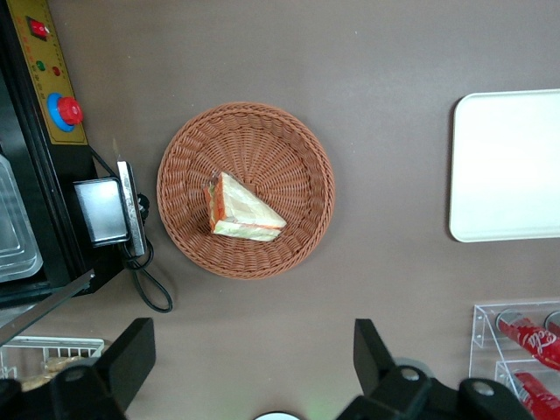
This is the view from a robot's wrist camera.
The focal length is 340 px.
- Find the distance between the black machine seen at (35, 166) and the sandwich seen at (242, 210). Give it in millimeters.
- roughly 290 mm
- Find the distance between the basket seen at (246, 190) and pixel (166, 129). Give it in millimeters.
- roughly 180 mm
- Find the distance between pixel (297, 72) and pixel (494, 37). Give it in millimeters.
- roughly 336 mm
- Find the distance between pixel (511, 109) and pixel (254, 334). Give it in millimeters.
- roughly 625 mm
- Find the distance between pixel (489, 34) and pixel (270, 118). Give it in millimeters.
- roughly 397 mm
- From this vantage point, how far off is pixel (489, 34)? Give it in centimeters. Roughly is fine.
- roughly 57 cm
